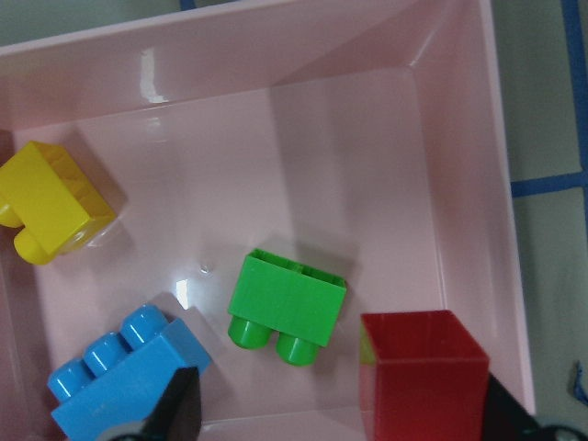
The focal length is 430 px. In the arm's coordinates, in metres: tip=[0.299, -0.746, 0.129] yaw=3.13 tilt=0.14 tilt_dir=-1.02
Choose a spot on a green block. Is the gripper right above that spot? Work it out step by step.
Green block: at (286, 303)
Spot straight below the gripper: (328, 318)
Error right in the picture ~ -0.025 m
Error up in the picture ~ 0.010 m
Picture right, in the arm's axes = (cos(yaw), sin(yaw)) = (cos(3.13), sin(3.13)) = (-1.000, 0.012)
Picture up, in the arm's axes = (-sin(yaw), cos(yaw)) = (-0.012, -1.000)
Move = error right * picture right + error up * picture up = -0.025 * (-1.000, 0.012) + 0.010 * (-0.012, -1.000) = (0.025, -0.010) m
New position = tip + move = (0.299, -0.746) + (0.025, -0.010) = (0.324, -0.756) m
Length of the move = sqrt(0.025**2 + (-0.010)**2) = 0.027 m
Lined up (within 0.02 m)? 0.027 >= 0.02, so no
